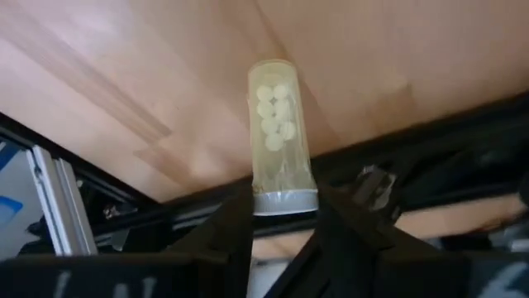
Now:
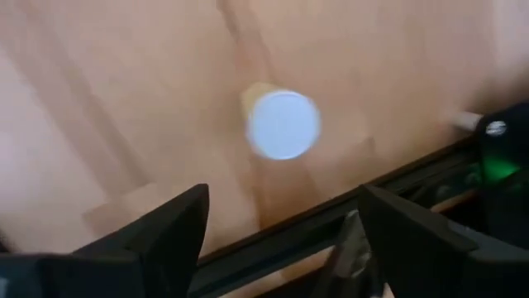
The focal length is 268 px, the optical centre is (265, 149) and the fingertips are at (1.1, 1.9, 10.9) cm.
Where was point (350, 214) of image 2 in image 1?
[365, 171]
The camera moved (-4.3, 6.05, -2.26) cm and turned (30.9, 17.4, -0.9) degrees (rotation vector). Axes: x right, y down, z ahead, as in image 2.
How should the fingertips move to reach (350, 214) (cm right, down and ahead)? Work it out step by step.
Same point in image 1: (365, 171)
Lens distortion: small
Corrected for the turn = (365, 171) rotated by (-30.9, -17.4, 0.9) degrees = (287, 335)
Parallax in y = 335 − 214 = 121 px
Pixels from centre = 335 − 149 = 186 px
Depth = (focal length × move down − pixels from centre × move ahead) ÷ parallax = (268 × 6.05 − 186 × (-2.26)) ÷ 121 = (1621.4 − (-420.36)) ÷ 121 = 2041.76 ÷ 121 = 16.9 cm
Right of the camera = (x − centre x) × depth ÷ focal length = (350 − 265) × 16.9 ÷ 268 = 5.4 cm
Down from the camera = (y − centre y) × depth ÷ focal length = (214 − 149) × 16.9 ÷ 268 = 4.1 cm
Offset = (right, down, depth) − fingertips = (5.4, 4.1, 16.9) − (1.1, 1.9, 10.9) = (4.3, 2.2, 6.0) cm
Between the fingers? no
